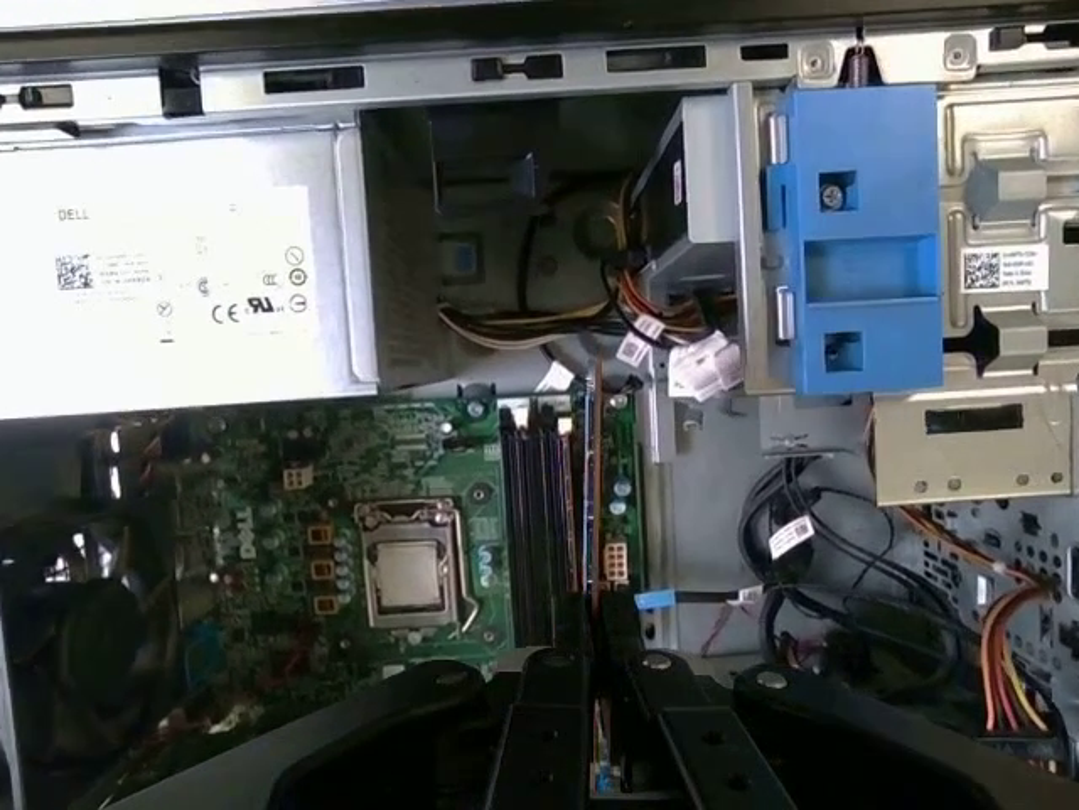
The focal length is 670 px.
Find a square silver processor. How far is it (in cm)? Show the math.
Location: (413, 544)
Edges: (408, 500), (425, 627)
Size in the image = √((425 − 408)² + (627 − 500)²) = 128 px
Actual size ≈ 6.6 cm
Distance from the camera = focal length × actual size / size in the image = 670 × 6.6 / 128 = 34.5 cm
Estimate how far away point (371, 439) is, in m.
0.338
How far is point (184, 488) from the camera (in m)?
0.340
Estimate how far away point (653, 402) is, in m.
0.343
